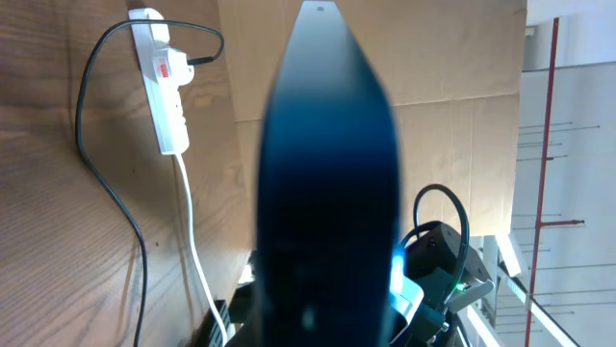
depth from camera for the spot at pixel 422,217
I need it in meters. about 0.935 m
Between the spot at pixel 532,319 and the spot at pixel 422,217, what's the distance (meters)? about 3.601 m
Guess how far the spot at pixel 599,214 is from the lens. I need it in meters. about 3.012 m
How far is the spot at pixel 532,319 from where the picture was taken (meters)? about 3.427 m
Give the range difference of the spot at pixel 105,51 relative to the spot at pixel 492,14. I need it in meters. about -0.382 m
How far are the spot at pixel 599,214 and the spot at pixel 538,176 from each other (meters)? about 0.698 m
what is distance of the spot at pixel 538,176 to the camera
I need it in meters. about 3.007 m
